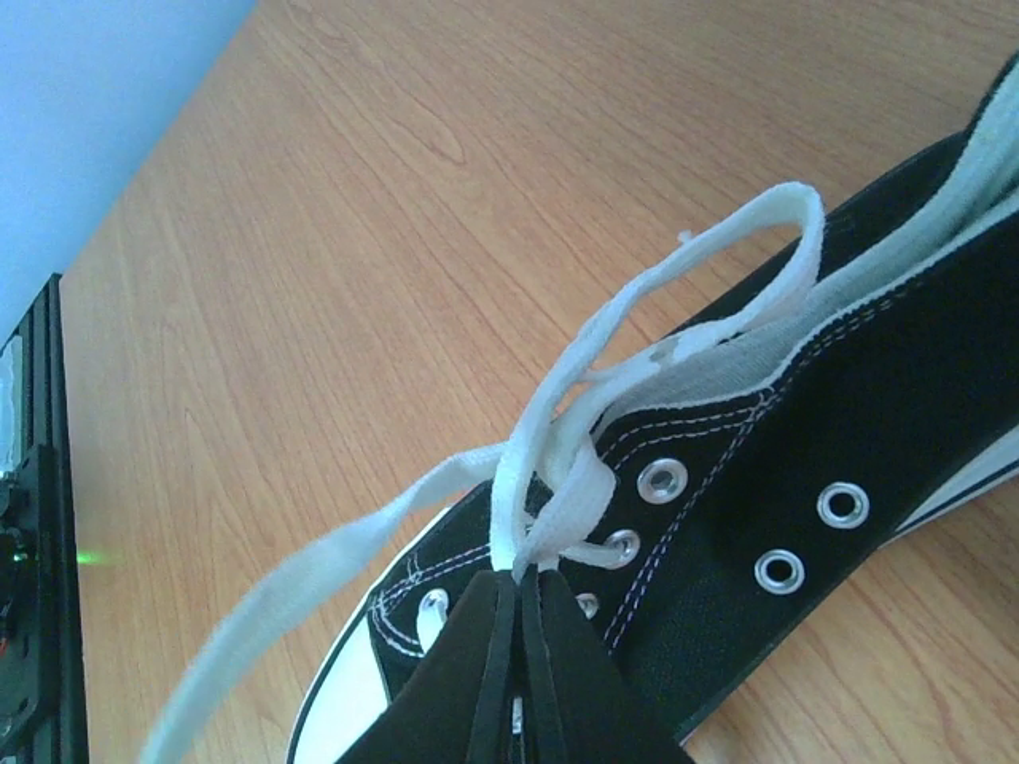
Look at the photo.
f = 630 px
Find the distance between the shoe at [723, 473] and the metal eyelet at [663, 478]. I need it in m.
0.011 metres
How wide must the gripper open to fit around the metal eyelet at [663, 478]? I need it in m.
0.010 metres
